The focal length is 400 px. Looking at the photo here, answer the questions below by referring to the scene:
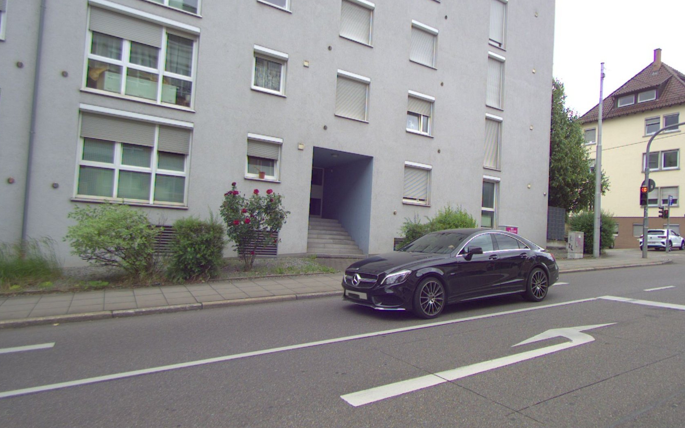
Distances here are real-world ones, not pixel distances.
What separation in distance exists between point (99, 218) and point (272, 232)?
534 cm

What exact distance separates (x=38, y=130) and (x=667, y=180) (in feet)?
132

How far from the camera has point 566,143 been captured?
20.9 metres

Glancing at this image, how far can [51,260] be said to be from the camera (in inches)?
361

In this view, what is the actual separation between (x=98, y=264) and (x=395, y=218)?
9.81 meters

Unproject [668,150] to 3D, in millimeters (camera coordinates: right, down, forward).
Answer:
(28807, -5377, 34897)

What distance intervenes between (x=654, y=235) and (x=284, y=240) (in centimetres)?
2885

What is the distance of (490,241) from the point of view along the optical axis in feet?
26.6

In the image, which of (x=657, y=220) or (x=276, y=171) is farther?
(x=657, y=220)

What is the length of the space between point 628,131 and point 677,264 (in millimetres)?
25189

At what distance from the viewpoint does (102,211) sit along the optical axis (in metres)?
8.97

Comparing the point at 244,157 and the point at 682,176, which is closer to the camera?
the point at 244,157

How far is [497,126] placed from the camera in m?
18.7

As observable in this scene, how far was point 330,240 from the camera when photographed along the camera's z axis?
15245mm

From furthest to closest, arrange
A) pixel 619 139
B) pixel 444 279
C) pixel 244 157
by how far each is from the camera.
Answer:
pixel 619 139 > pixel 244 157 > pixel 444 279

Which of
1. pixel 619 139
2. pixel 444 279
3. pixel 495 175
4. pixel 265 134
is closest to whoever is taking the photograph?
pixel 444 279

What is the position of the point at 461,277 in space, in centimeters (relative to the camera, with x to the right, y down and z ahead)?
(205, 105, 689)

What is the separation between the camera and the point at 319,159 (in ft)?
55.3

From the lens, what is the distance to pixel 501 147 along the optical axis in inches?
734

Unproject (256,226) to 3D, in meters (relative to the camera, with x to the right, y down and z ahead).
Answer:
(-2.32, 0.33, 10.90)

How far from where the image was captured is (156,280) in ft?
29.4

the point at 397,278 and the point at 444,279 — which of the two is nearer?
the point at 444,279

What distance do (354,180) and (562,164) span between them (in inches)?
482
